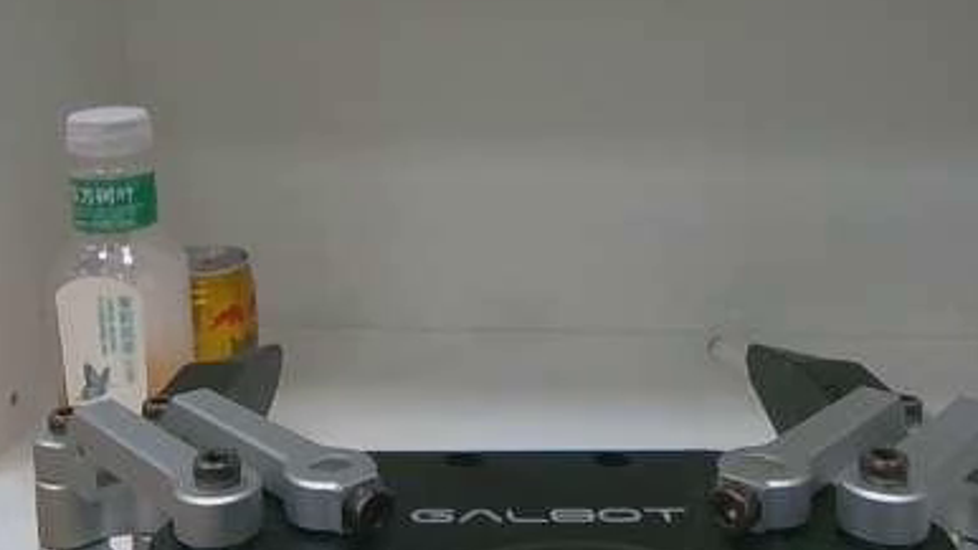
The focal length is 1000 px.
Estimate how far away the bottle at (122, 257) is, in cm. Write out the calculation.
Real size ≈ 5.7 cm
Edges: (62, 262), (181, 253)
Apparent size = √((181 − 62)² + (262 − 253)²) = 119 px
Depth = focal length × real size / apparent size = 1000 × 5.7 / 119 = 47.9 cm
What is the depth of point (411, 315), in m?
0.749
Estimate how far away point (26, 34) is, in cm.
59.1
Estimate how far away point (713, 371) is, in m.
0.668
